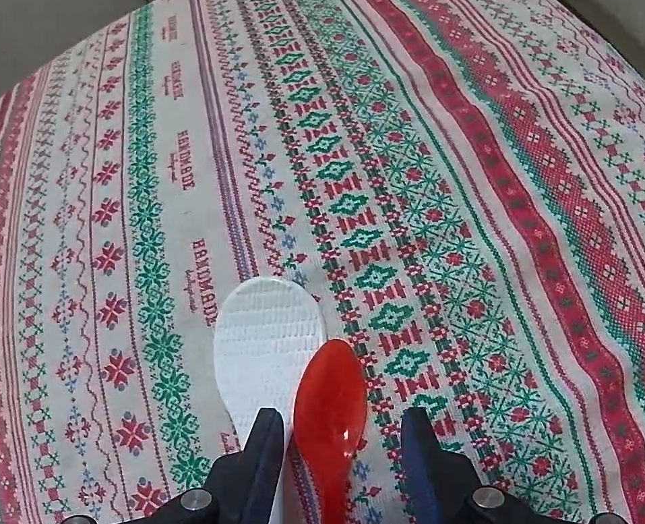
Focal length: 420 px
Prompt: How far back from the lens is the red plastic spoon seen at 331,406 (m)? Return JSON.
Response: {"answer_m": 0.135}

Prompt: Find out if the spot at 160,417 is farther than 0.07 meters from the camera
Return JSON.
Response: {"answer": true}

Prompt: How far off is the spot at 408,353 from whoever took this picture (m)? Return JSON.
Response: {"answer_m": 0.147}

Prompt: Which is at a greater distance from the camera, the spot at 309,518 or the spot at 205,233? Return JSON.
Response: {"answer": "spot at 205,233"}

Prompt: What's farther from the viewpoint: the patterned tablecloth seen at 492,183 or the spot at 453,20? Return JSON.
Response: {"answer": "spot at 453,20"}

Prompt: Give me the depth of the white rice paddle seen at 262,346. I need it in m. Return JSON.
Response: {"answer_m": 0.155}

